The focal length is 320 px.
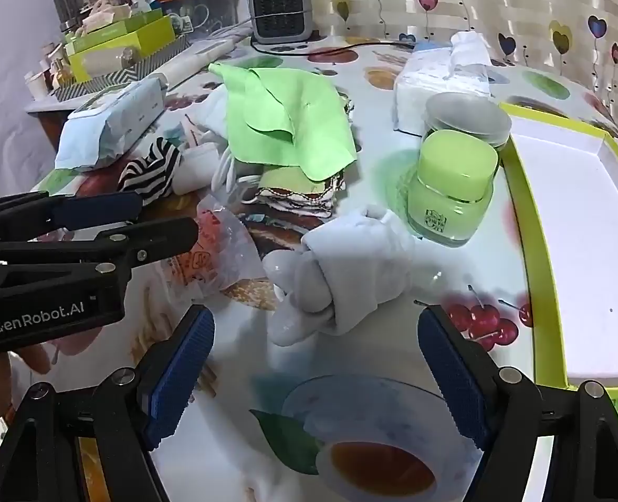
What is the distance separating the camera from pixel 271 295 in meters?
0.195

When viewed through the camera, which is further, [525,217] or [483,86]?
[483,86]

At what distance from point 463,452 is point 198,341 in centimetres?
13.4

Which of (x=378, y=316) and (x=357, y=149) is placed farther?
(x=357, y=149)

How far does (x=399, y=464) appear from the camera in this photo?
12.5cm

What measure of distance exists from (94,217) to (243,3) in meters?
0.867

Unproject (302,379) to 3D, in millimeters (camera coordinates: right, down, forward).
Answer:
(-3, 67, 160)

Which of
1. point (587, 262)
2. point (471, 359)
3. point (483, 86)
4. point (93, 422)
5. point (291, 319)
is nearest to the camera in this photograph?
point (93, 422)

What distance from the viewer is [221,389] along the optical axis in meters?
0.159

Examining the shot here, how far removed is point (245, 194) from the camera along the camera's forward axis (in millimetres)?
226

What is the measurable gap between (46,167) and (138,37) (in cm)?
71.8

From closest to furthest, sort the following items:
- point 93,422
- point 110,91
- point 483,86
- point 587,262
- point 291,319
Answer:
point 93,422, point 291,319, point 587,262, point 483,86, point 110,91

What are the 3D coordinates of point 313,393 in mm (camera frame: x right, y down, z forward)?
(2, 73, 155)

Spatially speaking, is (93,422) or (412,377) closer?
(93,422)

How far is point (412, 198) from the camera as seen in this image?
198mm

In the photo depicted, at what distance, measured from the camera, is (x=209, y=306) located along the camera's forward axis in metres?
0.193

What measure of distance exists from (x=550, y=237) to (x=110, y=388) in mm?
269

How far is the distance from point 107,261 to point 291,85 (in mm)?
160

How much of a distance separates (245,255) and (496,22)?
70.1 centimetres

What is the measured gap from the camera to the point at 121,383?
7.0cm

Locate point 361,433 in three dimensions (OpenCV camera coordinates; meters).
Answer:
(0.025, 0.090, 0.138)

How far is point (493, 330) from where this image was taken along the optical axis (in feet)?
0.534

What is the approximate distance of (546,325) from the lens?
13.8 cm
